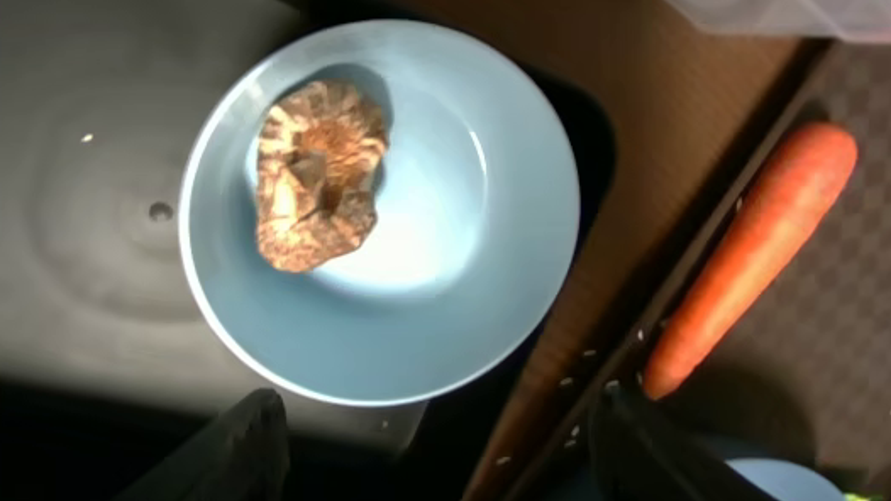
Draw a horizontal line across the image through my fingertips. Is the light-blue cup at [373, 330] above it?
Yes.

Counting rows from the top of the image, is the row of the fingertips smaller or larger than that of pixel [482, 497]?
Smaller.

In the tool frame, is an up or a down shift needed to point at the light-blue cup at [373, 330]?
down

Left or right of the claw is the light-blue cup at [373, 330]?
left

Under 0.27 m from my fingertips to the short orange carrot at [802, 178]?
Yes.

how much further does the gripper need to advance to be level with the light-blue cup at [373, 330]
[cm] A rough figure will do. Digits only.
9

